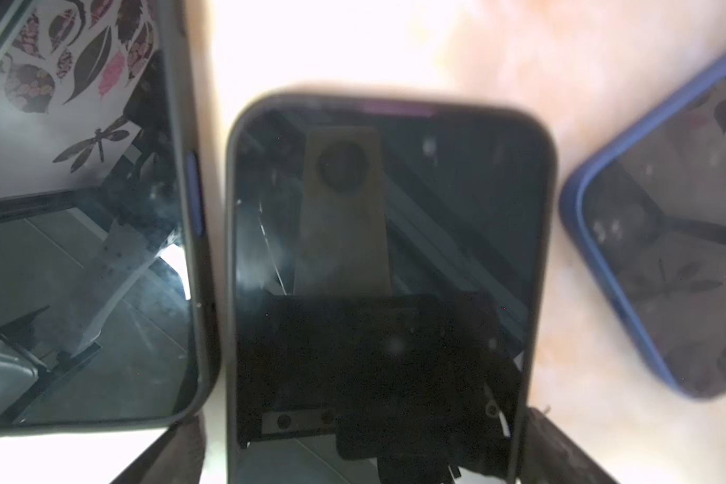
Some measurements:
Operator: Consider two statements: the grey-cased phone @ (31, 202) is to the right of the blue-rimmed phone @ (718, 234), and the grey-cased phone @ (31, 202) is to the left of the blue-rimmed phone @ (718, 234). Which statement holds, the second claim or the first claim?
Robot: the second claim
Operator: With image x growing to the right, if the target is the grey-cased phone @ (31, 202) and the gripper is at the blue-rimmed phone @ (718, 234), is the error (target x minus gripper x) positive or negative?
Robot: negative
